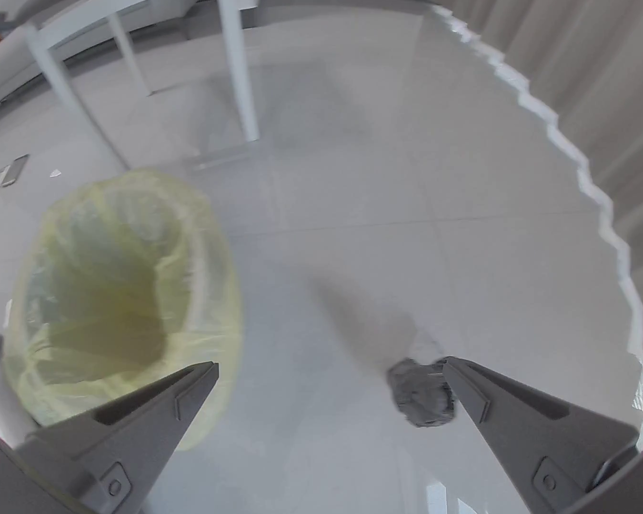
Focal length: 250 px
the spot at x=114, y=124 camera distance - 45.9 cm
distance the spot at x=127, y=119 to the spot at x=123, y=163 - 15.6 cm
the spot at x=123, y=163 observed depth - 43.0 cm
the spot at x=115, y=122 depth - 46.1 cm
straight-line distance the spot at x=114, y=124 to the spot at x=115, y=122 - 0.7 cm
